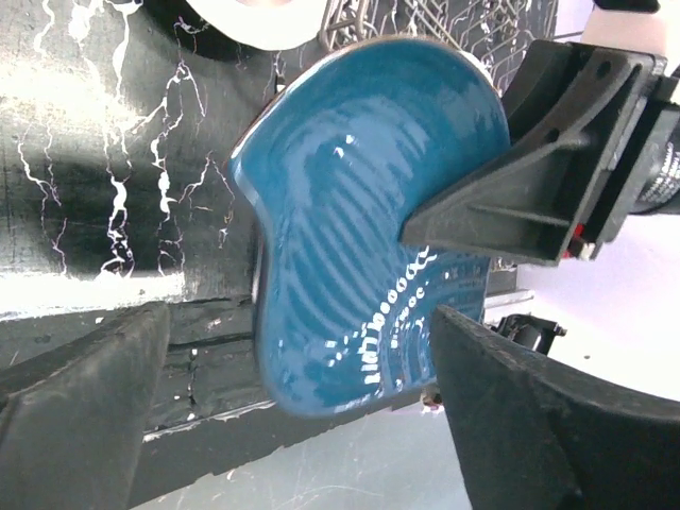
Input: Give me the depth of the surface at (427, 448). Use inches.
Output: 26.1 inches
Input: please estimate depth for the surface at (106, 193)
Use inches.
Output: 11.6 inches
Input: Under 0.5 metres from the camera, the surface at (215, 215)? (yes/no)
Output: yes
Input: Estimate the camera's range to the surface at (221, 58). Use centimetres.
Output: 34.5 centimetres
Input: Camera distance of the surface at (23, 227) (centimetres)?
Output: 26.1 centimetres
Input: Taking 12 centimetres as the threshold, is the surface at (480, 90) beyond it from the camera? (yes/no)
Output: yes
